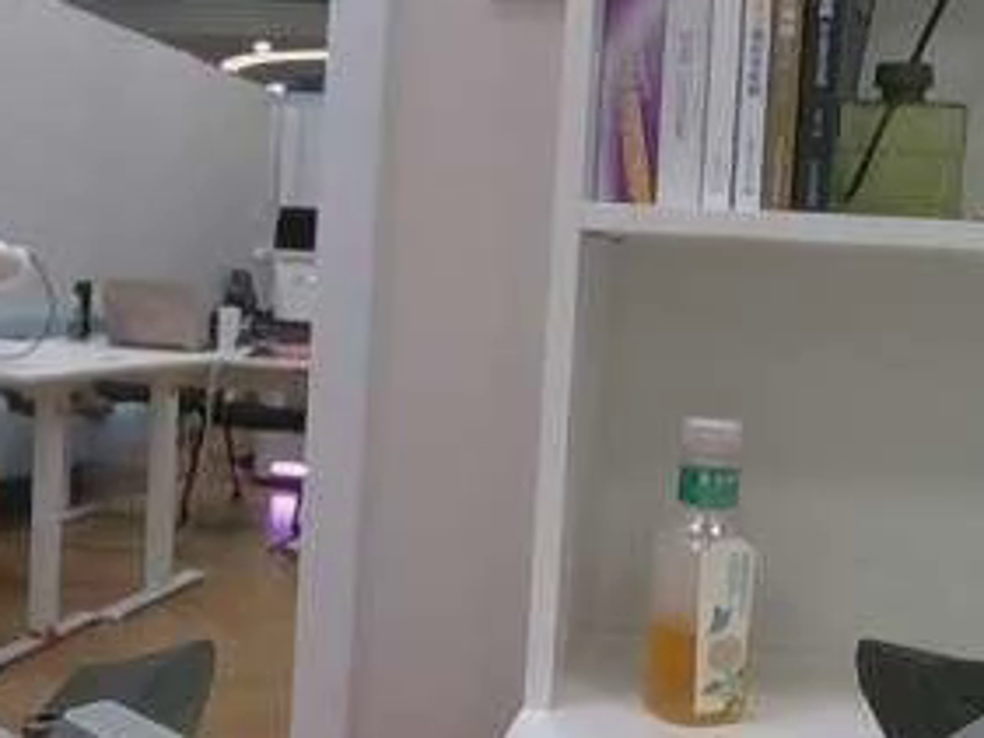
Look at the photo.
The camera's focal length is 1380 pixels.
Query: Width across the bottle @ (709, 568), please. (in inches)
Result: 3 in
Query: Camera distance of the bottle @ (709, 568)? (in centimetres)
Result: 90 cm
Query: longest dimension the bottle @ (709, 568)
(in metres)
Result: 0.20 m
